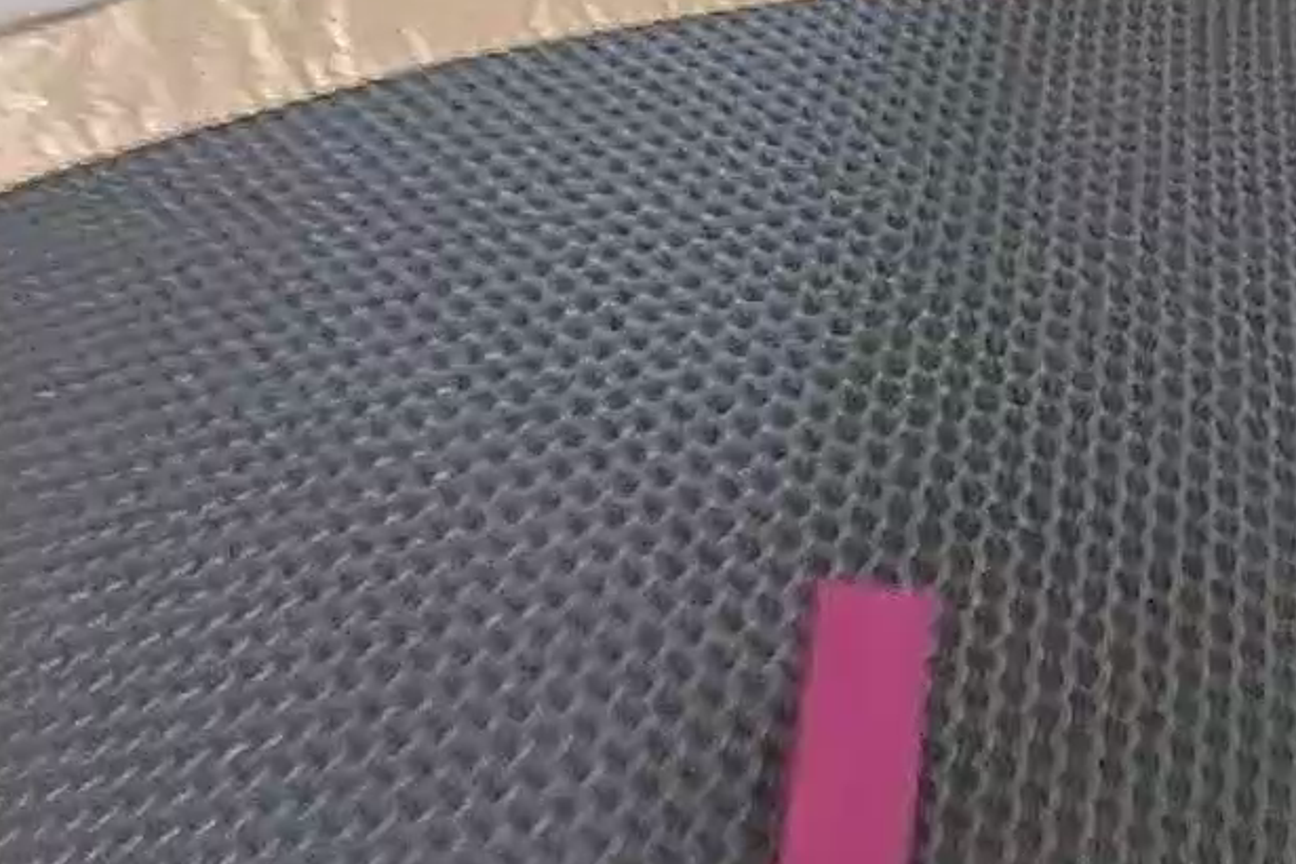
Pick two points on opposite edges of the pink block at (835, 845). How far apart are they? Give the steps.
True size ≈ 1.6 cm
Opposite edges: (780, 837), (911, 857)
Size in pixels = √((911 − 780)² + (857 − 837)²) = 133 px
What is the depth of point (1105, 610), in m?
0.18
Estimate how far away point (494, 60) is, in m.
0.24
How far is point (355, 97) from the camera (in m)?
0.23
